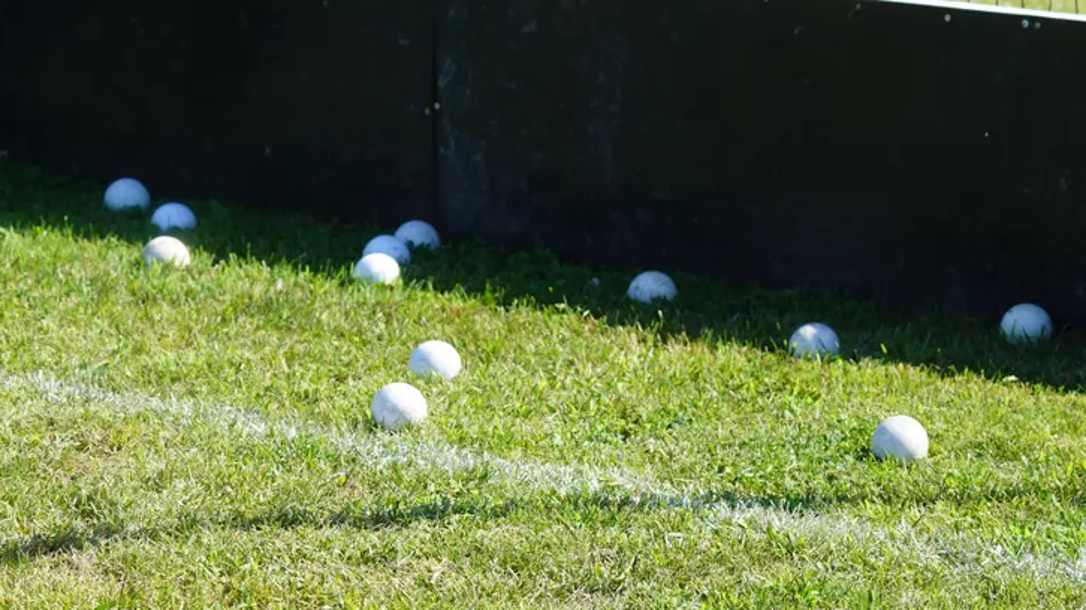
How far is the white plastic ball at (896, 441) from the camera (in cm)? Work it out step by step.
Opposite edges: (870, 441), (929, 441)
True size: about 19.7 cm
Size in the image = 929 - 870 = 59 px
Focal length: about 3390 px
Distance from the camera = focal length * true size / size in the image = 3390 * 19.7 / 59 = 1131.9 cm
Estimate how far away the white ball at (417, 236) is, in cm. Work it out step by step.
Opposite edges: (402, 223), (439, 247)
True size: about 21.6 cm
Size in the image = sqrt((439 - 402)^2 + (247 - 223)^2) = 44 px
Distance from the camera = focal length * true size / size in the image = 3390 * 21.6 / 44 = 1664.2 cm
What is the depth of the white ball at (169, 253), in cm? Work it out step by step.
Opposite edges: (142, 250), (191, 257)
True size: about 22.4 cm
Size in the image = sqrt((191 - 142)^2 + (257 - 250)^2) = 49 px
Distance from the camera = focal length * true size / size in the image = 3390 * 22.4 / 49 = 1549.7 cm
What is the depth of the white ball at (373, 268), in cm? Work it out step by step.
Opposite edges: (353, 268), (400, 270)
True size: about 21.6 cm
Size in the image = sqrt((400 - 353)^2 + (270 - 268)^2) = 47 px
Distance from the camera = focal length * true size / size in the image = 3390 * 21.6 / 47 = 1558.0 cm
